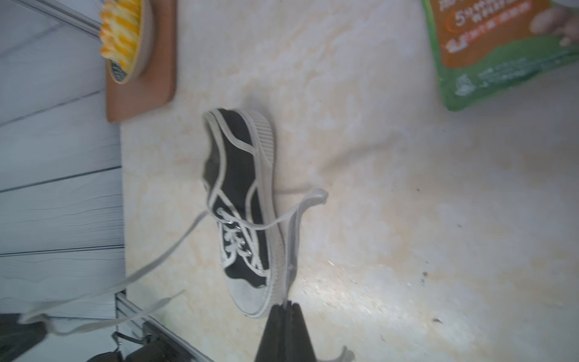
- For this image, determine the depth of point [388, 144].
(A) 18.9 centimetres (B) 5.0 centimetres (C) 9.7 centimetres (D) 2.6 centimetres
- (A) 18.9 centimetres
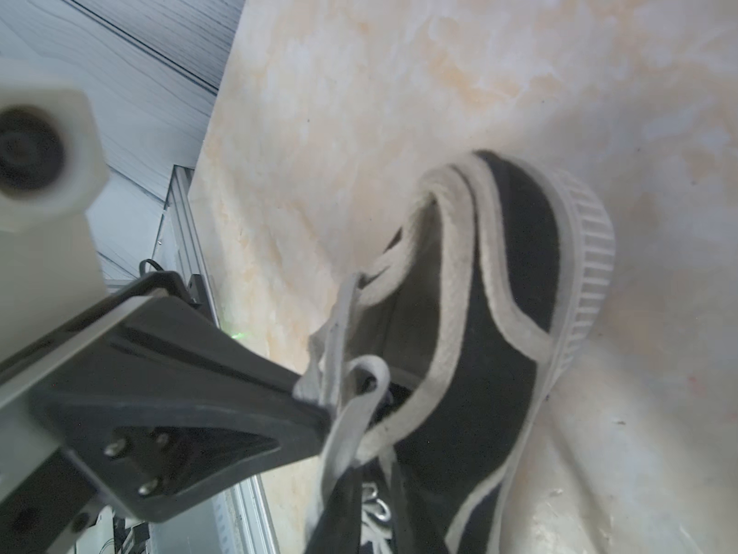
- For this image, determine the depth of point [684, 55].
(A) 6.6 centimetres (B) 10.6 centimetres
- (B) 10.6 centimetres
